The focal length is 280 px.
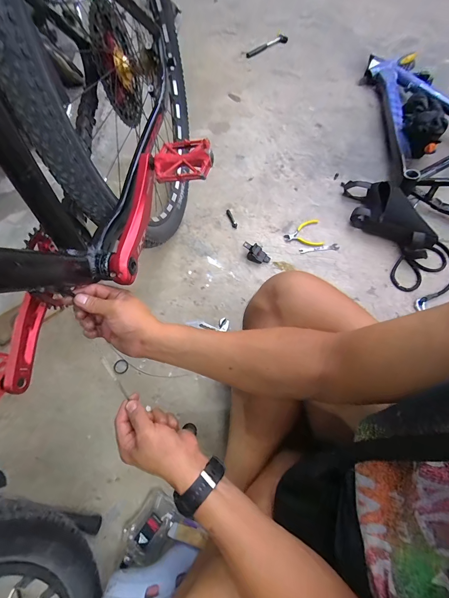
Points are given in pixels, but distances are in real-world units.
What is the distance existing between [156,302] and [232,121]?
0.78 metres

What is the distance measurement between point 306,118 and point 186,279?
2.744 ft

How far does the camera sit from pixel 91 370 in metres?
0.65

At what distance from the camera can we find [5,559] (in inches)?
10.85

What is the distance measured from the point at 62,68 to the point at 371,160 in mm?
1174

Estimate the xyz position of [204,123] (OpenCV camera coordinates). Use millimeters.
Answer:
(-76, -662, 1048)

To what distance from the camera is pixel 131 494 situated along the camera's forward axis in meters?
0.54

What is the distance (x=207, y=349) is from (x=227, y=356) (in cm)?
3.0

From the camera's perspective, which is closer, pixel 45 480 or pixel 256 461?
pixel 256 461

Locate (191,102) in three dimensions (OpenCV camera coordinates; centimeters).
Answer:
(-12.1, -72.3, 102.2)

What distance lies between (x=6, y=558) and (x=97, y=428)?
12.80 inches

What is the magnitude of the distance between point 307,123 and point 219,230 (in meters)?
0.62

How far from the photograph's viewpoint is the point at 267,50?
139.6cm

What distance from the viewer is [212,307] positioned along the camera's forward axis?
2.372 feet

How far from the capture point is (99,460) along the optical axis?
0.57 metres

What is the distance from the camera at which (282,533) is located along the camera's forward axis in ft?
1.12

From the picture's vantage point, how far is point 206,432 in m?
0.60

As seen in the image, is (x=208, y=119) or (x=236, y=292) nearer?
(x=236, y=292)

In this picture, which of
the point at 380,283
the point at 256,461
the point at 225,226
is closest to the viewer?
the point at 256,461

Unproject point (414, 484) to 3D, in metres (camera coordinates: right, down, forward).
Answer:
(0.192, 0.187, 0.282)

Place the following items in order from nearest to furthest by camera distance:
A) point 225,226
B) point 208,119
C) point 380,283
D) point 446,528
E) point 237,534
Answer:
point 446,528, point 237,534, point 380,283, point 225,226, point 208,119

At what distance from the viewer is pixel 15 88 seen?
1.003ft

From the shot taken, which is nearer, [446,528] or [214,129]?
[446,528]
